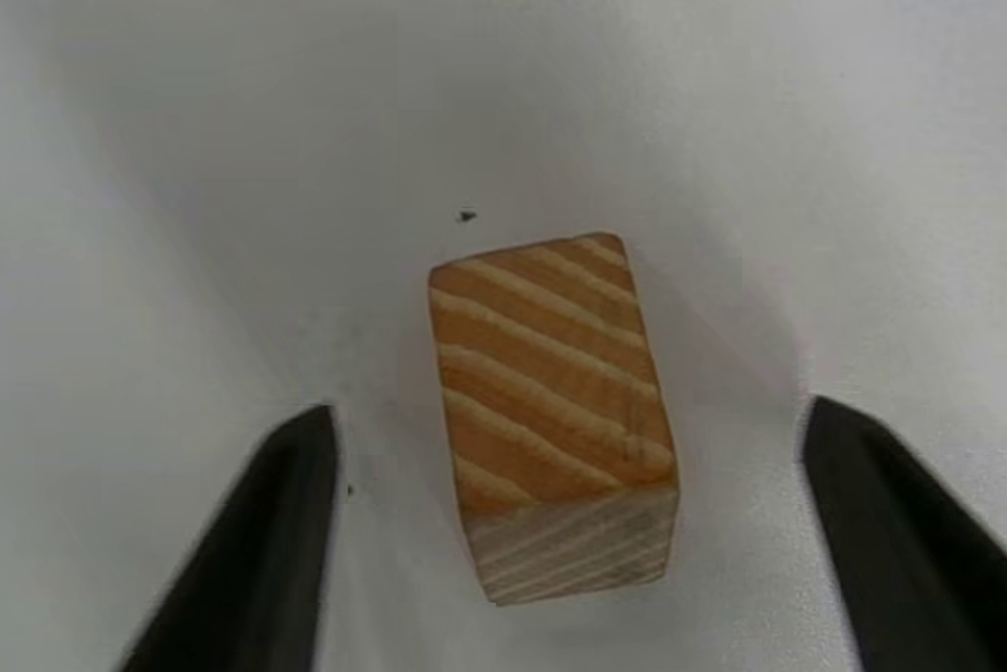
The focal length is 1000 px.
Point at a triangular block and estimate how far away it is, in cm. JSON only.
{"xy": [553, 415], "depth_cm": 11.4}
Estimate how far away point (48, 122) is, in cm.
11.7
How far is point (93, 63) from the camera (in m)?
0.115
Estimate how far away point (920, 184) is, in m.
0.125
